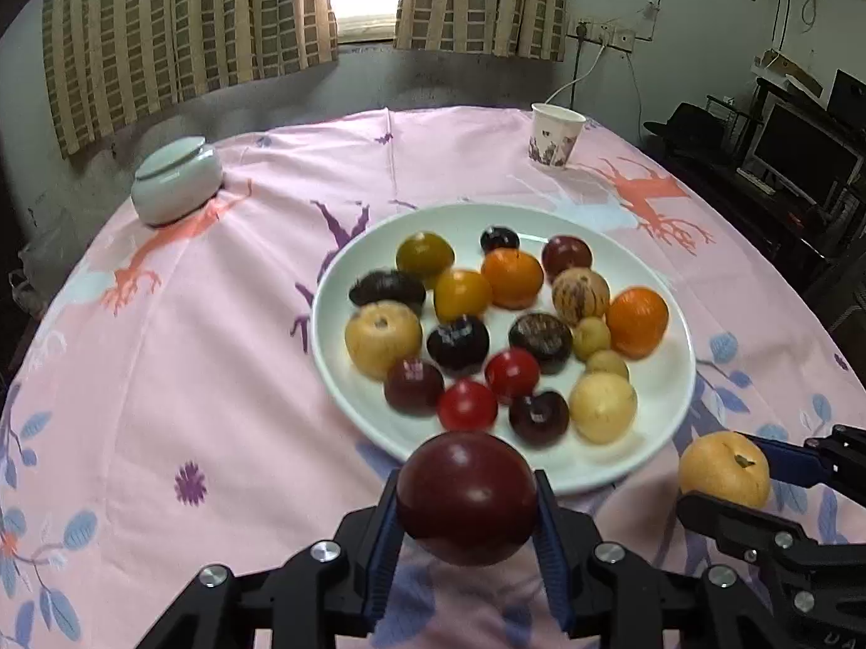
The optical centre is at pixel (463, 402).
Can you work out the 3D position of the pale green lidded jar relative to the camera? Please use x right, y down, z forward and give the numbers in meters. (-0.356, -0.247, 0.328)
Taking the camera as the origin, where is the dark red plum? Express it as x, y, z in meters along x right, y down, z forward. (0.000, 0.028, 0.092)
how far is the paper cup from the camera along each axis (x right, y down, z forward)? give three numbers in meters. (0.114, -0.307, 0.407)
